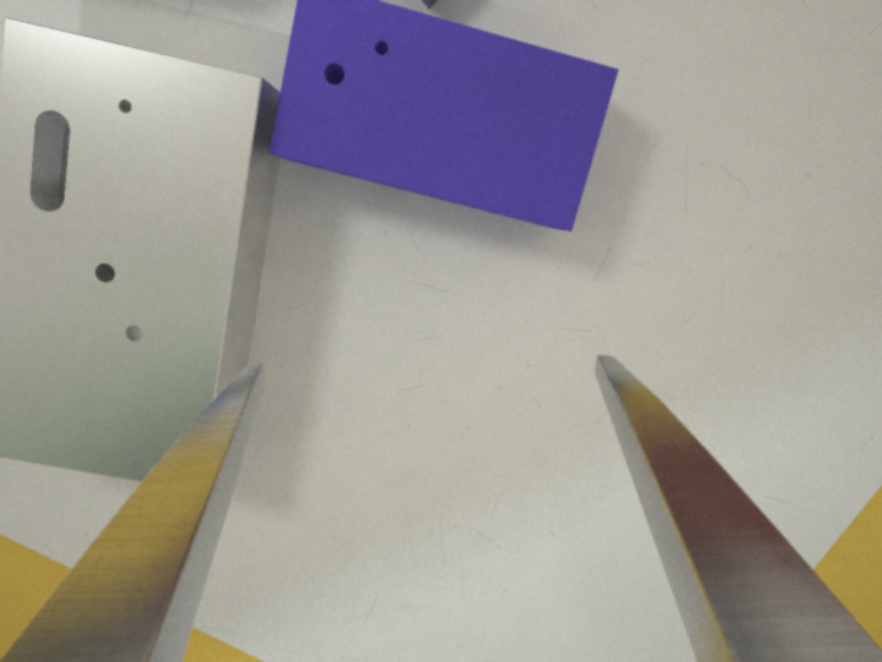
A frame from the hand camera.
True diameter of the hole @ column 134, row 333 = 0.6 centimeters
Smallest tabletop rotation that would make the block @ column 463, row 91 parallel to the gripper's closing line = 15°
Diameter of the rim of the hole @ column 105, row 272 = 0.7 centimeters
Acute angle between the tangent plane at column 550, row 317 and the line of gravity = 90°
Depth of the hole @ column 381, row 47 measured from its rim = 0.6 centimeters
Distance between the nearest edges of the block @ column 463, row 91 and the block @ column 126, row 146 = 0.4 centimeters
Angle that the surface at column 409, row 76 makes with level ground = 0°
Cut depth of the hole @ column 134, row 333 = 0.4 centimeters
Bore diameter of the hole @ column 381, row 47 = 0.5 centimeters
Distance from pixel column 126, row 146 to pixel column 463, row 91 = 12.7 centimeters
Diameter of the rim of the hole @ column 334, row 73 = 0.8 centimeters
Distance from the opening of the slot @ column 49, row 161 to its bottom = 1.8 centimeters
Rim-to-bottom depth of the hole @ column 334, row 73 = 1.1 centimeters
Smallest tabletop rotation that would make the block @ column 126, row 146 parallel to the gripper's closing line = 77°
